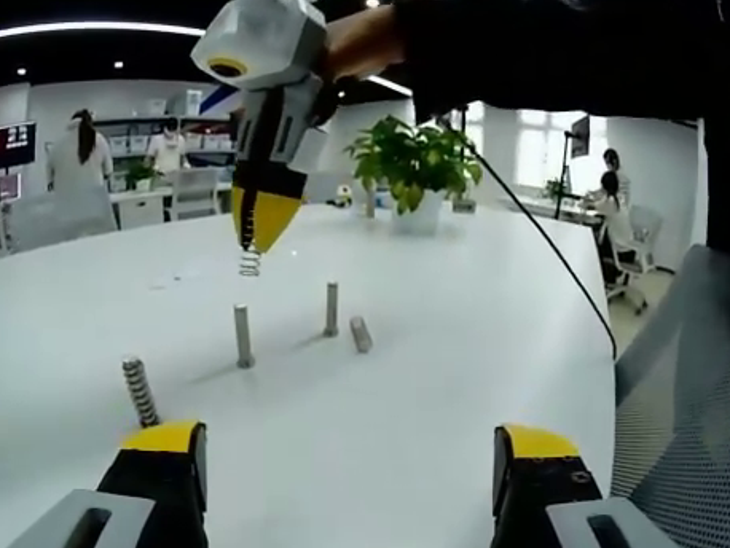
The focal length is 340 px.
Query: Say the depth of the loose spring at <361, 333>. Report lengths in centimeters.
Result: 34.2 cm.
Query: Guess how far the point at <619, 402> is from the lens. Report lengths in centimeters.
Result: 25.7 cm.
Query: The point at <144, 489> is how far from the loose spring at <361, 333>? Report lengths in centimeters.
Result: 28.7 cm.
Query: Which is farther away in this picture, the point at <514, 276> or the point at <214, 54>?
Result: The point at <514, 276>.
